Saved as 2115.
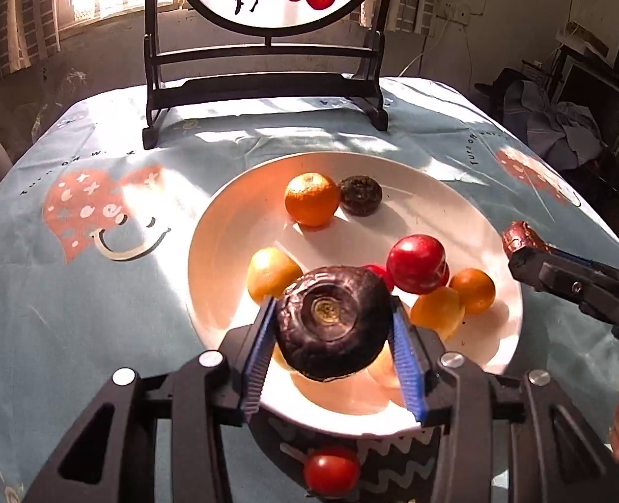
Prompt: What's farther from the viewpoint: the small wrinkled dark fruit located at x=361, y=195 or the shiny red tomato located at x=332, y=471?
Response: small wrinkled dark fruit

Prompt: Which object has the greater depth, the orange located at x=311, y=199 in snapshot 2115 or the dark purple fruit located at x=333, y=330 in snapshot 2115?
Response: orange

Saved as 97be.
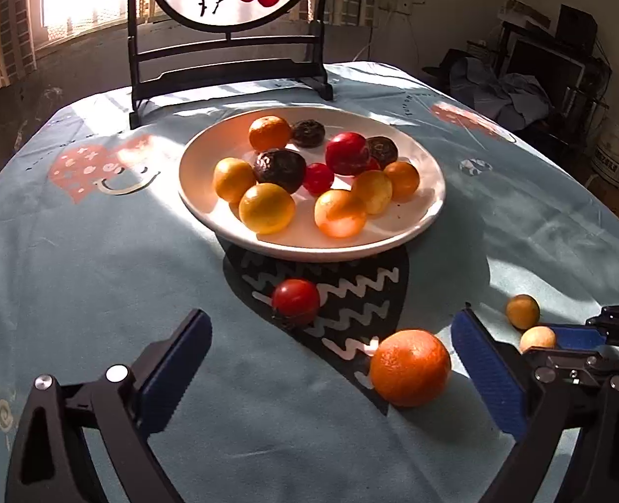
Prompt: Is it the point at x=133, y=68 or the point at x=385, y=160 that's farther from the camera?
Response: point at x=133, y=68

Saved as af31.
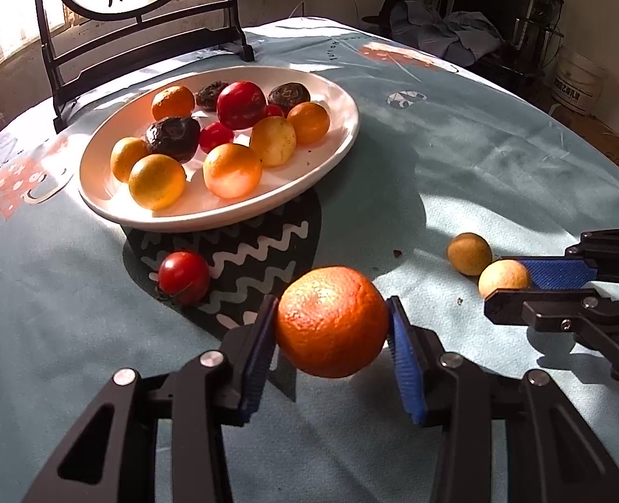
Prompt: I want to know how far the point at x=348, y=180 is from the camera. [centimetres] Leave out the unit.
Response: 22.5

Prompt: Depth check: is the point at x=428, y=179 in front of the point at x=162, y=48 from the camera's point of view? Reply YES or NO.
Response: YES

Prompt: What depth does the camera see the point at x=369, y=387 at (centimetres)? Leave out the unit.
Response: 13.4

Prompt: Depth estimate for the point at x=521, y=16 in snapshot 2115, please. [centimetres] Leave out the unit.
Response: 80.3

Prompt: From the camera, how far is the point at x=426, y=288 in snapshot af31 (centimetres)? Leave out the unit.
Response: 16.8

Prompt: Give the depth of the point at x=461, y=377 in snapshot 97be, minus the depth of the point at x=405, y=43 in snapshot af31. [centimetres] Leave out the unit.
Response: -74.7

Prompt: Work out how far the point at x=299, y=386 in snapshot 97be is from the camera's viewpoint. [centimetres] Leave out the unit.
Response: 16.1

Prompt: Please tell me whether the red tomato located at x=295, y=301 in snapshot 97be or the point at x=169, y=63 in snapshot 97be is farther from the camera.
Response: point at x=169, y=63 in snapshot 97be

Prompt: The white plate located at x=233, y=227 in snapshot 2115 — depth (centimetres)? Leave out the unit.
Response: 23.8

